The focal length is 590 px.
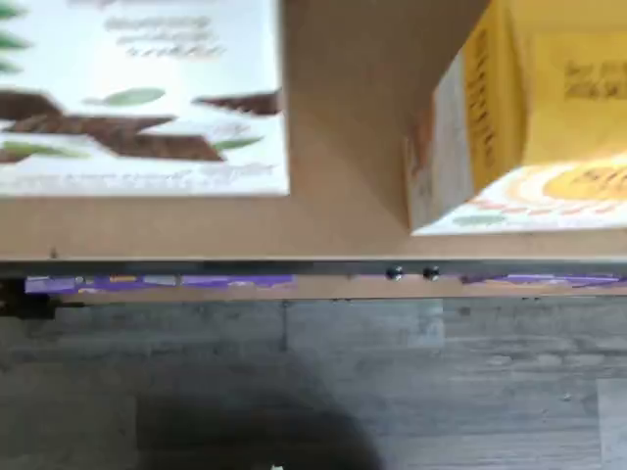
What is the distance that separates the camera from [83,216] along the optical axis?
271 mm

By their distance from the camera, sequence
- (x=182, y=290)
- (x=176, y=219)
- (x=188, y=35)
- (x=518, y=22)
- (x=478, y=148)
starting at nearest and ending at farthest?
(x=188, y=35) → (x=518, y=22) → (x=478, y=148) → (x=176, y=219) → (x=182, y=290)

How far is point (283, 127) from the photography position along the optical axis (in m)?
0.18

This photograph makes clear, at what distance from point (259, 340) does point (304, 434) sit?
16.9cm

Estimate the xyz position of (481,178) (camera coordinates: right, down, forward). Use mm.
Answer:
(46, -19, 169)

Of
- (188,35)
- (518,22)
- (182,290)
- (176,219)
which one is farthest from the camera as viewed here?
(182,290)

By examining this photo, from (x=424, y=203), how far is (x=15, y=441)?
955 millimetres

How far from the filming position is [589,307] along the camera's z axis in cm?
100.0

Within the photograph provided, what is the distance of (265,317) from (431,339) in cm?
28.1

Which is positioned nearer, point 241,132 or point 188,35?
point 188,35

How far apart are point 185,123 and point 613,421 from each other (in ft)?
3.34

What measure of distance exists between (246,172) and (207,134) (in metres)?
0.05

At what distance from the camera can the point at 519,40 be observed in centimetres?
14.3

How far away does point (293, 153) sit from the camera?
0.911ft

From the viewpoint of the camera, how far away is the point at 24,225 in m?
0.27

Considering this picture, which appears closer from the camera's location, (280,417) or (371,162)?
(371,162)

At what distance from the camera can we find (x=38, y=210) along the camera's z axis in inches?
10.65

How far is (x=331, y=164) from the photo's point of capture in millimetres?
278

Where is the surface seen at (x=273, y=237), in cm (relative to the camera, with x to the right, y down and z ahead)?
(-2.2, -0.4, 27.3)

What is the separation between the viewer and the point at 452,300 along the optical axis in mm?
997

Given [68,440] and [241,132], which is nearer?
[241,132]

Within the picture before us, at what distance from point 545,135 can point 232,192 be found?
0.509 ft

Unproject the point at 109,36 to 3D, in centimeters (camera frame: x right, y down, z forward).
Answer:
(-4.2, -4.1, 11.7)
